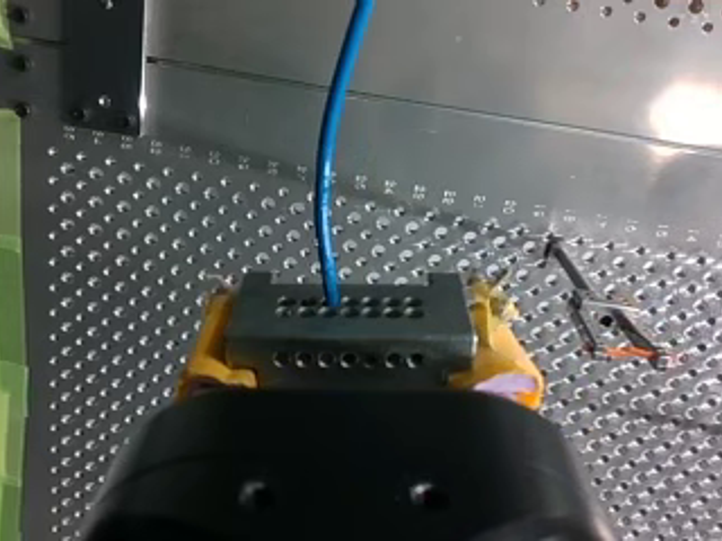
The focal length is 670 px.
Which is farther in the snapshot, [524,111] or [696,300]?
[696,300]

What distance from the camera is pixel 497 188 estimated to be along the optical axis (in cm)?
45.1

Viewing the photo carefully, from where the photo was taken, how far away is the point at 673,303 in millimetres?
471

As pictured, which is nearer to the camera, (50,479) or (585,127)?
(585,127)

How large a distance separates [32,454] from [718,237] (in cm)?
54.6

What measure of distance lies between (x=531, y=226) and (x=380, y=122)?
12.3 cm

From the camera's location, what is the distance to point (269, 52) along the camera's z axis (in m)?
0.430

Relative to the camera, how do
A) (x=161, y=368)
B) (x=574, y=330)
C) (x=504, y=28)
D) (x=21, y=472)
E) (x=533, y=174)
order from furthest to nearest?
1. (x=21, y=472)
2. (x=161, y=368)
3. (x=574, y=330)
4. (x=533, y=174)
5. (x=504, y=28)

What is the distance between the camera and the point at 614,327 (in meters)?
0.476

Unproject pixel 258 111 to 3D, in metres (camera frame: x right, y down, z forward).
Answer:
(-0.067, -0.104, 0.443)

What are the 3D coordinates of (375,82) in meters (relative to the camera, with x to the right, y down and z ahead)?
(0.009, -0.120, 0.432)

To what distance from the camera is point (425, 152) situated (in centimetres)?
44.6

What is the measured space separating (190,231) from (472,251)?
198 mm

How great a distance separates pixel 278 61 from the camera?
1.416ft

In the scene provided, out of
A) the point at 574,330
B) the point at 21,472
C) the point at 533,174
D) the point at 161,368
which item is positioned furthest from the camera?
the point at 21,472

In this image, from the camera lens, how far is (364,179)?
1.491 feet

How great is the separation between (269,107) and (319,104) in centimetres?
3.3

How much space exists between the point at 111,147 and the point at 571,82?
303 millimetres

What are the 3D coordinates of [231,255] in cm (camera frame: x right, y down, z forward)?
(-9.3, -1.0, 47.9)

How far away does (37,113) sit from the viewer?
45.3 centimetres

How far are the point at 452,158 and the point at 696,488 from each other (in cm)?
31.9

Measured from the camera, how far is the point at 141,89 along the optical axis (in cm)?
43.6
